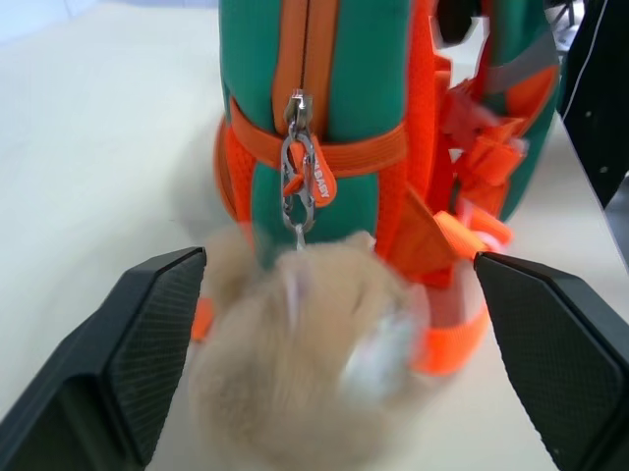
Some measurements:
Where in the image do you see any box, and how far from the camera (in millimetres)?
I don't see the box anywhere in the frame.
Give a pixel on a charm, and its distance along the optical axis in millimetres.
[294, 378], 101 mm
